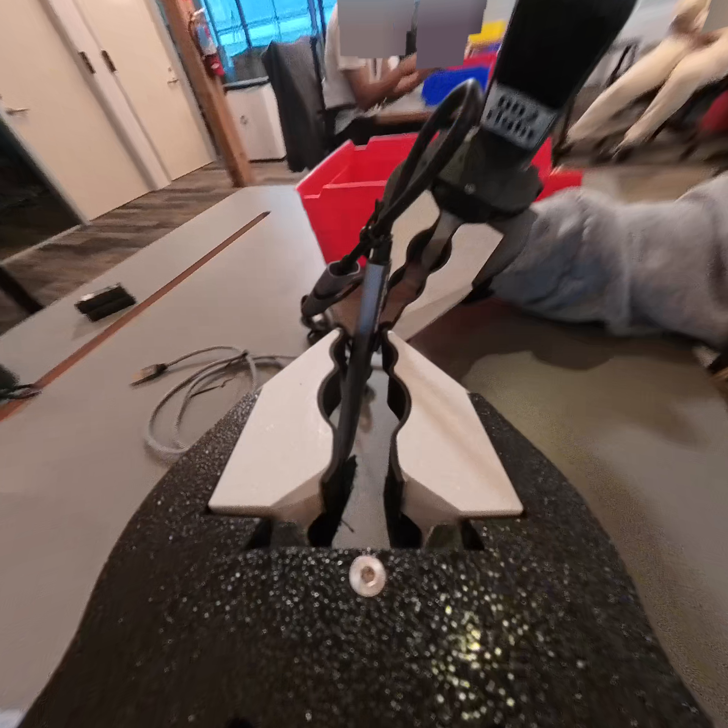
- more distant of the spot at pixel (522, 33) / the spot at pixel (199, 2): The spot at pixel (199, 2)
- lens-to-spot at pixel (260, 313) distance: 36 cm
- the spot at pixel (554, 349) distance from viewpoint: 26 cm
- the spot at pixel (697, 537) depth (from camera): 16 cm
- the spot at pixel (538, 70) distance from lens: 15 cm
